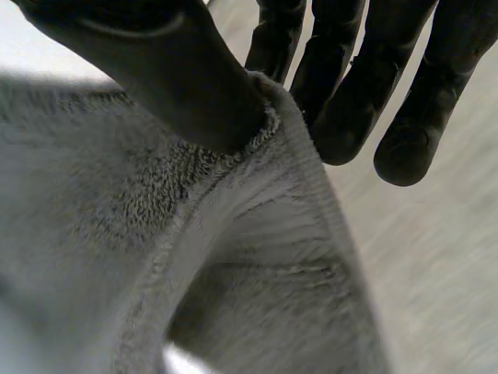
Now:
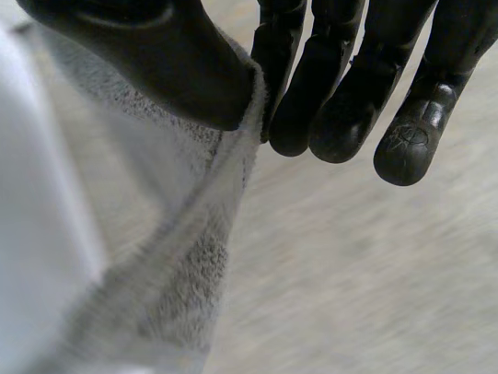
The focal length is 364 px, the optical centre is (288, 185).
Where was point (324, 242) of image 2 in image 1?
[442, 217]
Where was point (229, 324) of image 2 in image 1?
[382, 317]
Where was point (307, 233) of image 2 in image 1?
[423, 214]
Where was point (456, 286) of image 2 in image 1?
out of view
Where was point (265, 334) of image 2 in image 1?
[418, 317]
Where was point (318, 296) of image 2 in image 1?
[455, 268]
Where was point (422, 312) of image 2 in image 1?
out of view
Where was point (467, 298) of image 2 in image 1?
out of view
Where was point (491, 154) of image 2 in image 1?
out of view
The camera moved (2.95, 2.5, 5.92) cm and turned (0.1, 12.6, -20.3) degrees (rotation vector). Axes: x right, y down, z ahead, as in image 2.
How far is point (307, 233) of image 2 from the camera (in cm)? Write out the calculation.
Same point in image 1: (423, 214)
Lens distortion: small
With the camera's turn undone = (423, 214) rotated by (-0.1, -12.6, 20.3) degrees = (322, 242)
Parallax in x = 322 - 307 = 15 px
Pixels from centre = 322 - 288 = 34 px
Depth = (focal length · move right - pixels from centre · move ahead) / parallax = (364 · 2.95 - 34 · 5.92) / 15 = (1073.8 - 201.28) / 15 = 872.52 / 15 = 58.2 cm
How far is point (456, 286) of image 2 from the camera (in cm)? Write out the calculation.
Same point in image 1: out of view, so can't triangulate
Depth ≈ 52.9 cm
